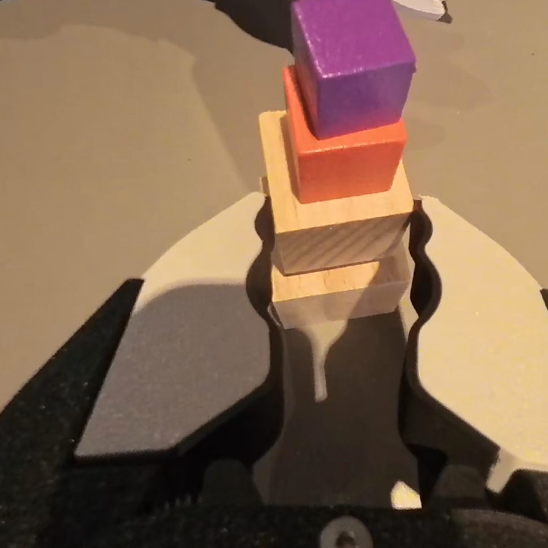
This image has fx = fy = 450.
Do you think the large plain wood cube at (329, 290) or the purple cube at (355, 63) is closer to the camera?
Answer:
The purple cube.
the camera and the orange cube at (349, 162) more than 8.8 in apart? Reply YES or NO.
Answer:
NO.
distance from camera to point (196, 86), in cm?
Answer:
Roughly 25.6 cm.
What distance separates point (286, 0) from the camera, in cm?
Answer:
Roughly 27.0 cm.
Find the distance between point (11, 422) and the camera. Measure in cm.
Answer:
Roughly 7.4 cm.
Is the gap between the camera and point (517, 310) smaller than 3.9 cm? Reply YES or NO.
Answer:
NO.
